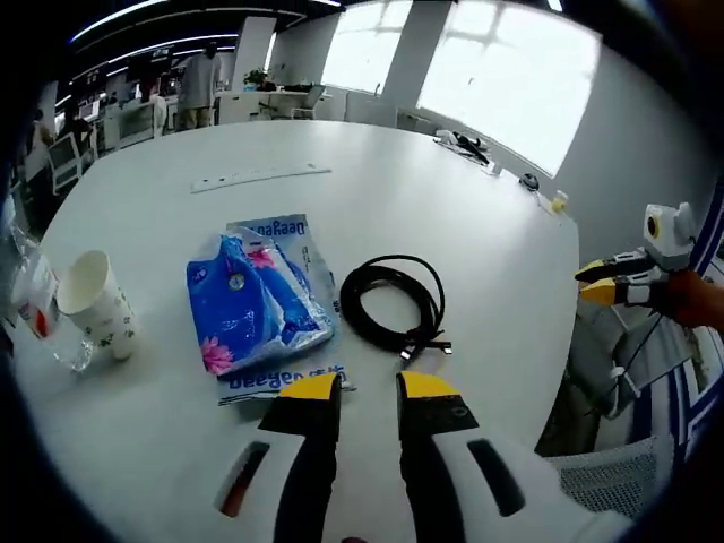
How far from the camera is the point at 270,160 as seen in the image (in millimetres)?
463

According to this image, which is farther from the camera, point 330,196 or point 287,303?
point 330,196

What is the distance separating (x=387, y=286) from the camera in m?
0.270

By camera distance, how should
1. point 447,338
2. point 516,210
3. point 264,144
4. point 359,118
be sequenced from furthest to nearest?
point 359,118
point 516,210
point 264,144
point 447,338

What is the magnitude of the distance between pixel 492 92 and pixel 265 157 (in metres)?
2.499

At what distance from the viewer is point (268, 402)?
0.490 feet

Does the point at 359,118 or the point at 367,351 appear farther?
the point at 359,118

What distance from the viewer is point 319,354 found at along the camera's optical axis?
0.182 m

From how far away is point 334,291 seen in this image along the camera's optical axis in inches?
9.05

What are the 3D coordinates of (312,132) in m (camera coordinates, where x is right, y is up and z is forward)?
(-0.197, 0.478, 0.722)

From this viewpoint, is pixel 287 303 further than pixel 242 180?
No

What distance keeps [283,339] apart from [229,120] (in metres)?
3.208

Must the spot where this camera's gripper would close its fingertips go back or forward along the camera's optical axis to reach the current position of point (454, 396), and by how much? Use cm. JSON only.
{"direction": "back", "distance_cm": 4.9}

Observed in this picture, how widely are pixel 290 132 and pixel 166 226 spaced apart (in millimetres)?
590

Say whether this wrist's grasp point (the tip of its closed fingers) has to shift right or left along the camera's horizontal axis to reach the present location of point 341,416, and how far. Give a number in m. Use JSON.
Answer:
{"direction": "left", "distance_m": 0.019}

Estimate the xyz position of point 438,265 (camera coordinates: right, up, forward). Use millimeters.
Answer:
(98, 6, 328)

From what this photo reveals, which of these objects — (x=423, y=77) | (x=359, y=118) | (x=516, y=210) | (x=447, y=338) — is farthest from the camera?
(x=423, y=77)

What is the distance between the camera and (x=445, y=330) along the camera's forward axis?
244 mm

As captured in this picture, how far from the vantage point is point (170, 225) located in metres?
0.246

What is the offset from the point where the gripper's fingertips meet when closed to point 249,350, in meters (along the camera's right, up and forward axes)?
(-0.083, -0.008, 0.025)

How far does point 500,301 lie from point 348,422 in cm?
26.5

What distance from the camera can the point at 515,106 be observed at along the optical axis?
5.254ft

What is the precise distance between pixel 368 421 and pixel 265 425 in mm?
124

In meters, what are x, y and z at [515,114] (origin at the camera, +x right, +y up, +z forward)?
(1.438, 1.519, 1.644)

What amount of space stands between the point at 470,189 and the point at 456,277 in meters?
0.475

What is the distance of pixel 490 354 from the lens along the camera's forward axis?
23.2 centimetres

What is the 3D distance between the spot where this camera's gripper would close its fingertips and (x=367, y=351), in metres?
0.085
